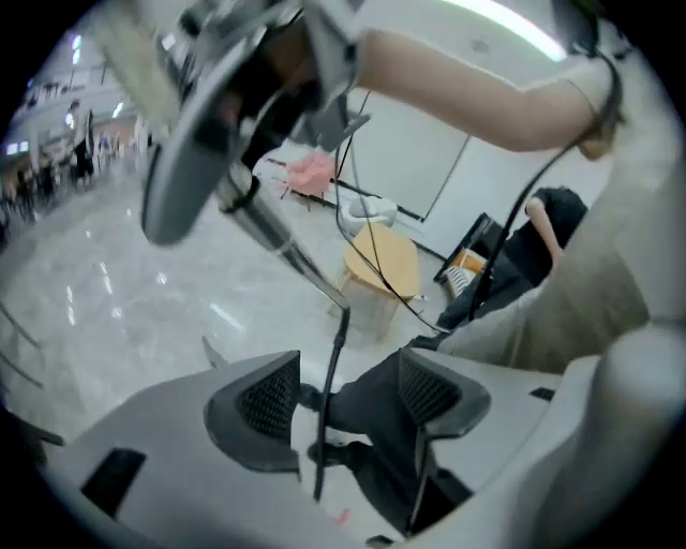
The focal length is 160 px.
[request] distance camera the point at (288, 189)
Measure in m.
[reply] About 2.753 m.
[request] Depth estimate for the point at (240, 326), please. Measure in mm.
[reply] About 848 mm.
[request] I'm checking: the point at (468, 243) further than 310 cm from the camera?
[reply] Nope.
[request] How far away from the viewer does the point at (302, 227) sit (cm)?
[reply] About 198.4 cm.
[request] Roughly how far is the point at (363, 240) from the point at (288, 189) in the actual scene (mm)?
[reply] About 2416 mm.
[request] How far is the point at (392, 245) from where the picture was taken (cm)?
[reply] About 125.1 cm.
